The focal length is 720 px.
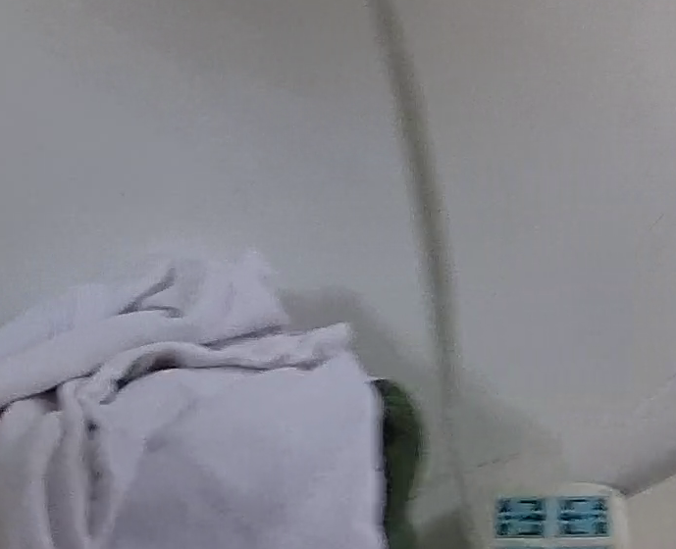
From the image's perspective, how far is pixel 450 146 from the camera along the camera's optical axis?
37.9cm

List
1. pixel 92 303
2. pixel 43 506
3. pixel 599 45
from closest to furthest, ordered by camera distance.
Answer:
pixel 43 506
pixel 92 303
pixel 599 45

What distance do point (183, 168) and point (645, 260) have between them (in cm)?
28.3

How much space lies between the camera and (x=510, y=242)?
40.4 centimetres

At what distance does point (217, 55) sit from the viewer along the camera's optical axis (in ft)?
1.10

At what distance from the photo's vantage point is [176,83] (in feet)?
1.09

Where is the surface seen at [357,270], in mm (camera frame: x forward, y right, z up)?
(386, 10, 3)

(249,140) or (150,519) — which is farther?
(249,140)

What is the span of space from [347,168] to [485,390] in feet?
0.52

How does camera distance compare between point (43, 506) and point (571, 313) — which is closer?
point (43, 506)

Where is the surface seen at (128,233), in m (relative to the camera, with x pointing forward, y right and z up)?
(0.348, -0.102, 0.022)

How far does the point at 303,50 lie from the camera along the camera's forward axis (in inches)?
13.53

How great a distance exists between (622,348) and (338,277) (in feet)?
0.66

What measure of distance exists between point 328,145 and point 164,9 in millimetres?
104

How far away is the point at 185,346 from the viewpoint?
0.805 ft

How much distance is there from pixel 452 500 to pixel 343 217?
7.51 inches

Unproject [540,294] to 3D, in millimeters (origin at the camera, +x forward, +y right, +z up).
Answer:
(419, 119, -9)

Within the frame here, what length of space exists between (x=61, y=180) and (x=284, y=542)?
0.21 metres

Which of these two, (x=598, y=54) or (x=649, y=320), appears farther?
(x=649, y=320)

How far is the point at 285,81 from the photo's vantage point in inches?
13.65

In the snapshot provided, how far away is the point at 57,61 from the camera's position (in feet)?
1.03

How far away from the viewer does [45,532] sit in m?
0.18

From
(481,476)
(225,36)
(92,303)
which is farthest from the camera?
(481,476)
